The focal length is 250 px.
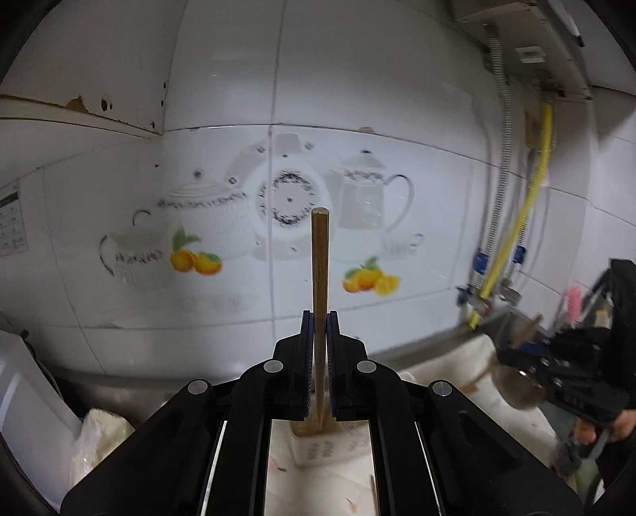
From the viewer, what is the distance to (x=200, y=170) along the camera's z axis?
23.1 centimetres

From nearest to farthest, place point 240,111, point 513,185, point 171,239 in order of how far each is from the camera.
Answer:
point 240,111 → point 171,239 → point 513,185

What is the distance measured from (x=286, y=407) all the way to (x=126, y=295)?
30.5 cm

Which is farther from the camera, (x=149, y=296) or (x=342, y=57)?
(x=149, y=296)

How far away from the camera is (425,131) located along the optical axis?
0.294m

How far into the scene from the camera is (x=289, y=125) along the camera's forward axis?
244 mm

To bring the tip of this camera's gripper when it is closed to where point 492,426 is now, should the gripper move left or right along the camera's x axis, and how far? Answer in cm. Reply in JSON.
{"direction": "right", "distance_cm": 4.9}

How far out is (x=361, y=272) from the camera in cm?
34.4

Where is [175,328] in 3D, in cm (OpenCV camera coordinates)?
(-20.0, 10.0, 28.6)

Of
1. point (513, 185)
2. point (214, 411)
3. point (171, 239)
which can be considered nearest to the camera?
point (214, 411)

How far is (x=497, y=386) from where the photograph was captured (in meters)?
0.411

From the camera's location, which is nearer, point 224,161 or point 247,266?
point 224,161

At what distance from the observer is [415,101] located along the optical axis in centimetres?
27.3

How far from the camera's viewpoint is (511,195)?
1.332 ft

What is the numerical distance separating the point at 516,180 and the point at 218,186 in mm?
579

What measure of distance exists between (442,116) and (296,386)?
38.7cm

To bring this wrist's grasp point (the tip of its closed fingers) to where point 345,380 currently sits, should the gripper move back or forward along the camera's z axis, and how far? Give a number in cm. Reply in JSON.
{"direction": "back", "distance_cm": 5.5}

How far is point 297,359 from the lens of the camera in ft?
0.283

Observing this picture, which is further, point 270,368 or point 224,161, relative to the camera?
point 224,161

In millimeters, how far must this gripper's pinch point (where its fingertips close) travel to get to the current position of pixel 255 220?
177

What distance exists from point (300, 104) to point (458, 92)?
0.271m

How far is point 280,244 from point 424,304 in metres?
0.291

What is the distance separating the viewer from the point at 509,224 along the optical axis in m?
0.430

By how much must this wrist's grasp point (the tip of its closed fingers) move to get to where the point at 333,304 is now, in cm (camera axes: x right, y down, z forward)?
(1.9, 3.5, 21.9)

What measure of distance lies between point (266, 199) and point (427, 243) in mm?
254

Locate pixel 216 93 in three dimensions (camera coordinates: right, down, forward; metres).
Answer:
(-0.112, -0.177, 0.204)

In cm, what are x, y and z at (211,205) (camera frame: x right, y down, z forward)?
(-12.1, -5.7, 24.9)
